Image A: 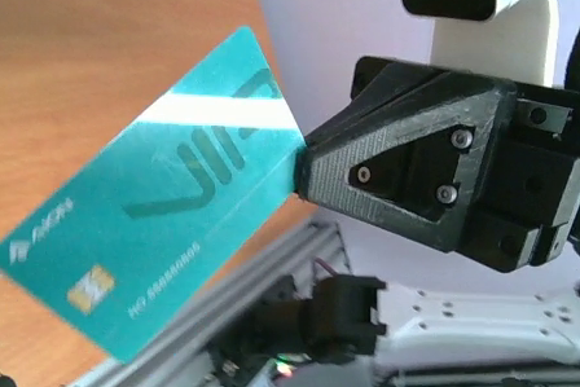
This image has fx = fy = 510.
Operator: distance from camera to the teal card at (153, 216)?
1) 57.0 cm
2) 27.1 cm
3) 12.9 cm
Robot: 3) 12.9 cm
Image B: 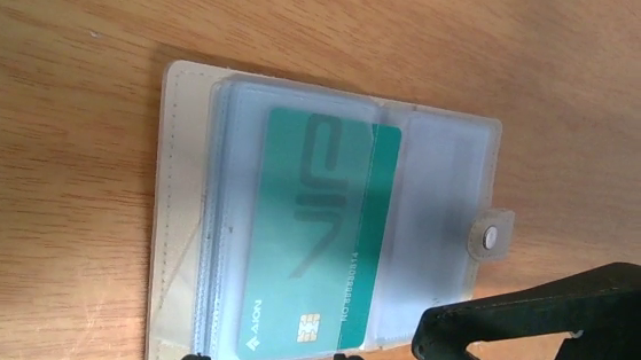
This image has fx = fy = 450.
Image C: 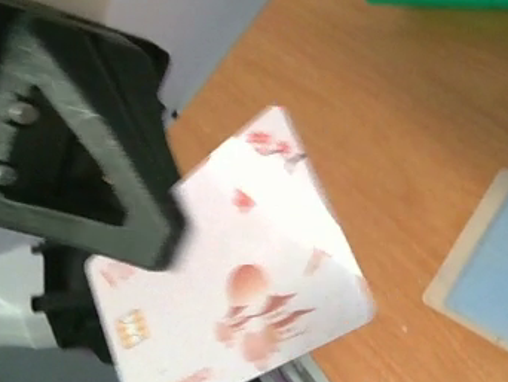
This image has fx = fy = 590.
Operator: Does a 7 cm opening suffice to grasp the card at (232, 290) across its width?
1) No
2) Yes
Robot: 2) Yes
